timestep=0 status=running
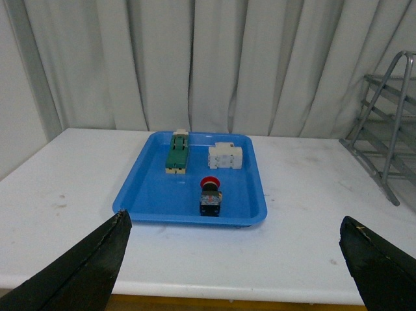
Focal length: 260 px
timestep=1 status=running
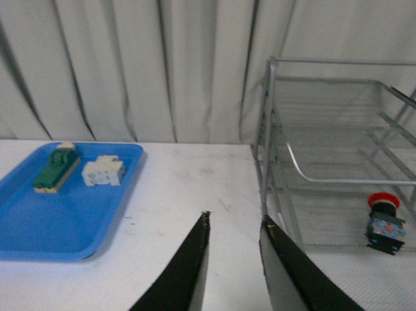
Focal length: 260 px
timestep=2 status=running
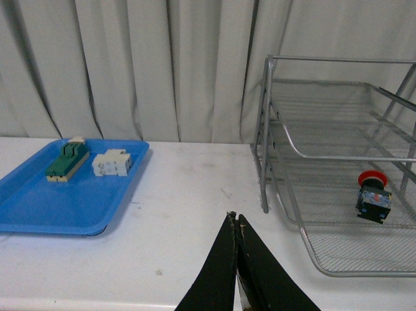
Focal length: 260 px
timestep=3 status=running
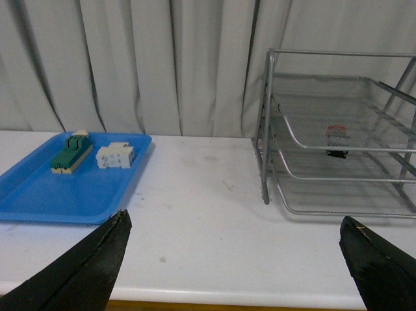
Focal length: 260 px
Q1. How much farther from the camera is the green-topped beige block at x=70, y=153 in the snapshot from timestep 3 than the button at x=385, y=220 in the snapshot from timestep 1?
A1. 11.2 in.

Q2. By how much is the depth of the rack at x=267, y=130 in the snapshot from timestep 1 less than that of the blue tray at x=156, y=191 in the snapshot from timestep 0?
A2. 2.8 in.

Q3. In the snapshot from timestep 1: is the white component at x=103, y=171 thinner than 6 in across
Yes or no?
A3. Yes.

